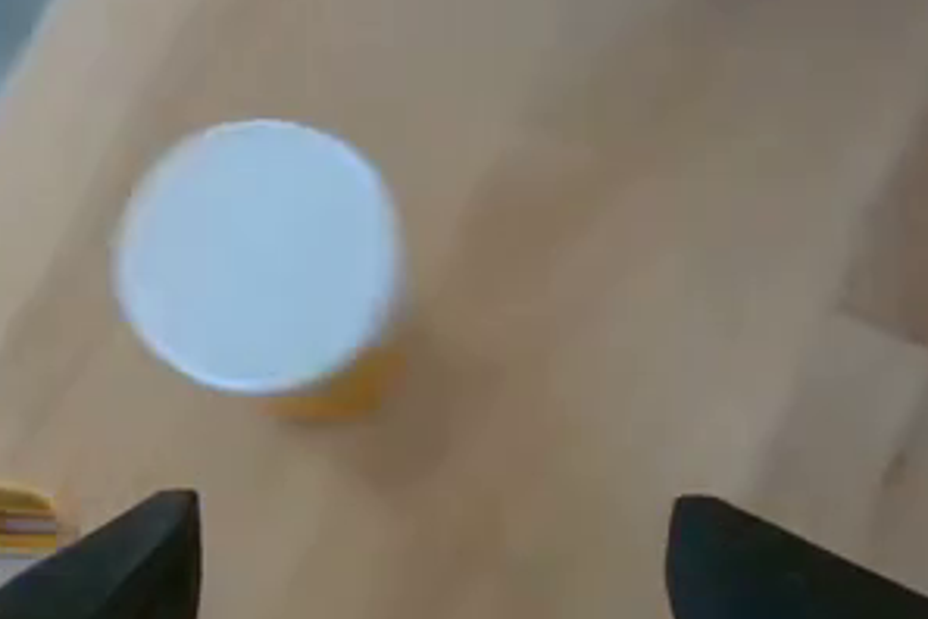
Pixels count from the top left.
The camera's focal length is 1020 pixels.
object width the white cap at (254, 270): 4.5 cm
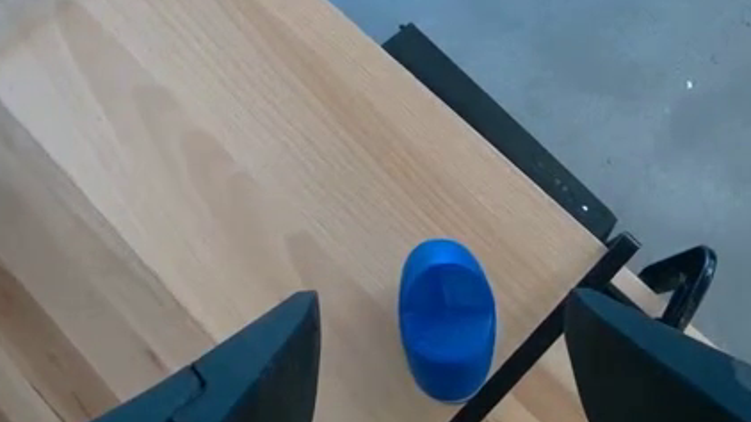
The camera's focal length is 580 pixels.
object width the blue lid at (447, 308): 3.9 cm
